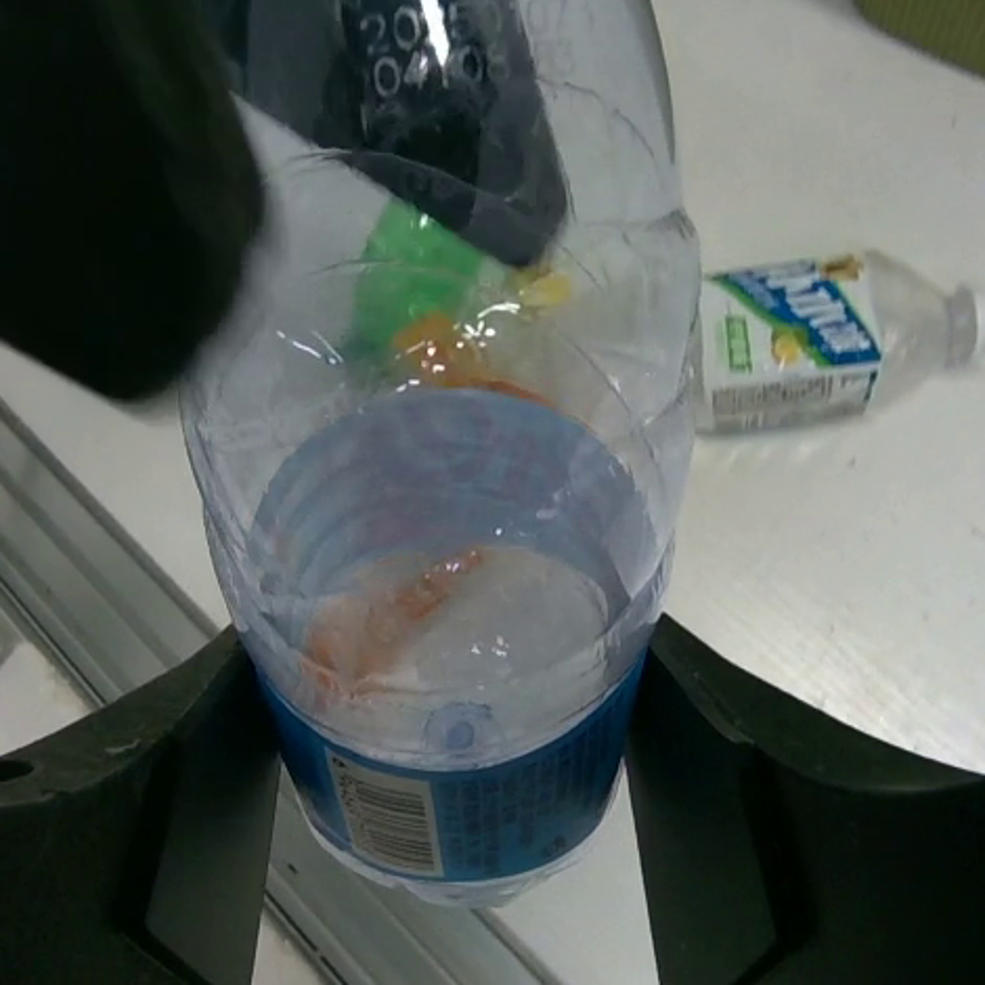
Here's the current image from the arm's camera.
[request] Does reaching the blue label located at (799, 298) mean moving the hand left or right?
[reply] right
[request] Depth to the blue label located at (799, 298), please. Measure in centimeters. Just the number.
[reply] 34.3
